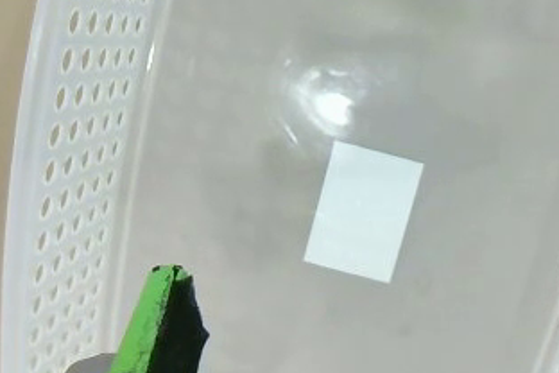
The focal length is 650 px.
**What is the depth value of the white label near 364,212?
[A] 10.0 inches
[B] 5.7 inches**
[A] 10.0 inches

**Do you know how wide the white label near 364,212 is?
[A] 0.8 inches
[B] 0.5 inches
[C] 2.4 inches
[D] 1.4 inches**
[D] 1.4 inches

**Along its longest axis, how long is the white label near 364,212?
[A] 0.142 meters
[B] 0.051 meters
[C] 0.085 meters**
[B] 0.051 meters

